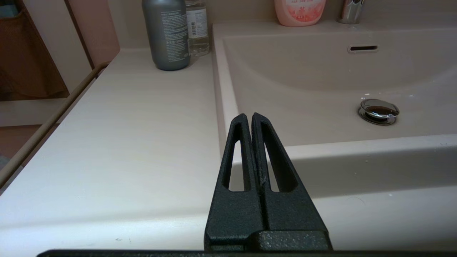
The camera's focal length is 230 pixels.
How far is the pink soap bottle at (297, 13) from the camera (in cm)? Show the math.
Real size ≈ 9.9 cm
Endpoints: (276, 13), (322, 13)
Apparent size = 322 − 276 = 46 px
Depth = focal length × real size ÷ apparent size = 230 × 9.9 ÷ 46 = 49.5 cm
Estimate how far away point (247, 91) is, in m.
0.441
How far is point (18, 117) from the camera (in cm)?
64.9
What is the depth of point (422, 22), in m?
0.517
